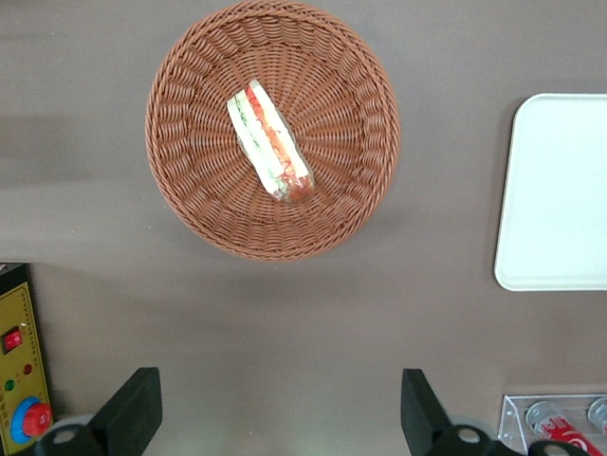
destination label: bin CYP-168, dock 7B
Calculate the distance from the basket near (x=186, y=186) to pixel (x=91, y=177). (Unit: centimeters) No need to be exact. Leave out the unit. 14
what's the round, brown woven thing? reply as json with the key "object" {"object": "wicker basket"}
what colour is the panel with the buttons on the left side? the panel is yellow.
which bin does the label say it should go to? it should go to bin CYP-168.
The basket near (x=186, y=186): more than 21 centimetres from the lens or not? Yes
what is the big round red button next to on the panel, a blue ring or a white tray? a blue ring
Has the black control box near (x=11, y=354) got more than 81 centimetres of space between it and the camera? No
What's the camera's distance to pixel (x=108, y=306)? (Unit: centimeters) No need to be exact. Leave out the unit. 58
